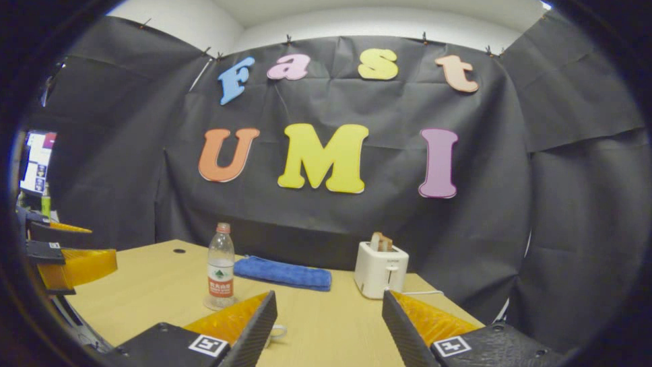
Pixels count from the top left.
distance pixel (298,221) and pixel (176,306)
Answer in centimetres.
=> about 59.7 centimetres
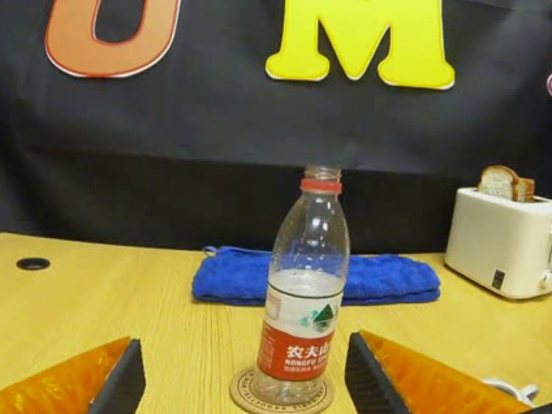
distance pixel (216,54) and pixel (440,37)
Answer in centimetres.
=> about 40.3 centimetres
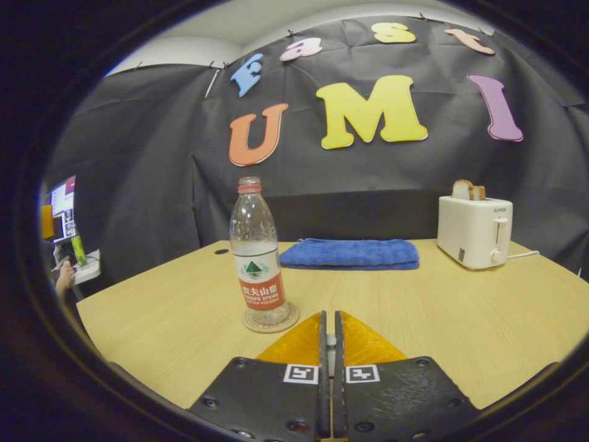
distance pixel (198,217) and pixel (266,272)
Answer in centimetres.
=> about 86.7 centimetres
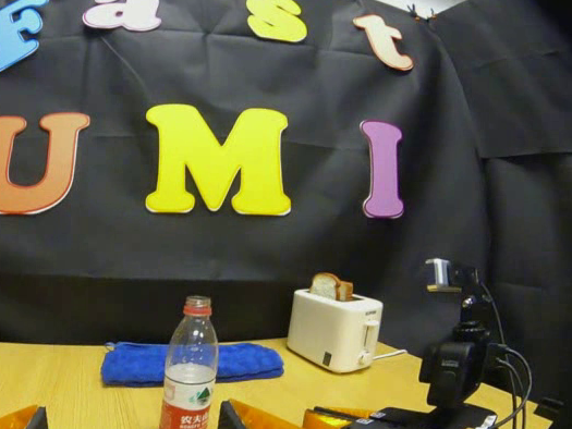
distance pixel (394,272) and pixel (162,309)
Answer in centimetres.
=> about 61.5 centimetres
